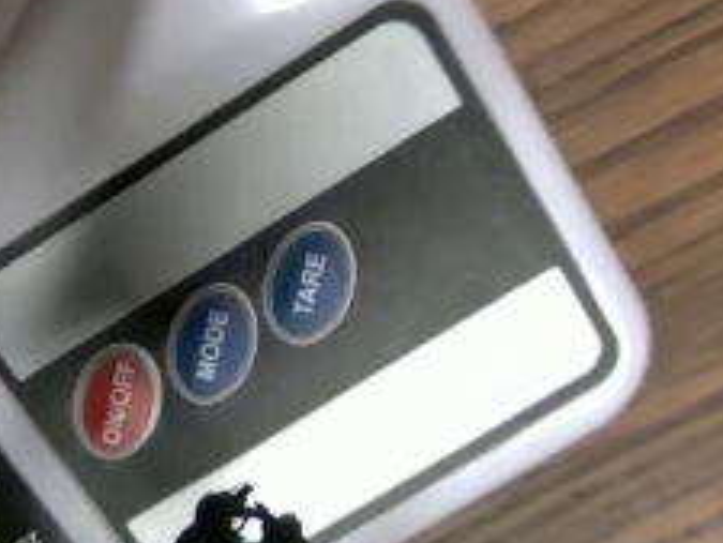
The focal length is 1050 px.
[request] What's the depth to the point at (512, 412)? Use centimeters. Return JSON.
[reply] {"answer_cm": 13.9}
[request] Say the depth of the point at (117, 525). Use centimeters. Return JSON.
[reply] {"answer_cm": 13.4}
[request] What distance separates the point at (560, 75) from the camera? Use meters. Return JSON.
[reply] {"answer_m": 0.148}
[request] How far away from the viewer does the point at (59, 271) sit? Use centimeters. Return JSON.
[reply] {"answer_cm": 12.4}
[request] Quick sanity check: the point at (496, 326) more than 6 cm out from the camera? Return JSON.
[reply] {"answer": true}
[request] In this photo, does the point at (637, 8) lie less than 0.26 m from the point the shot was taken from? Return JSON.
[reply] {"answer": true}
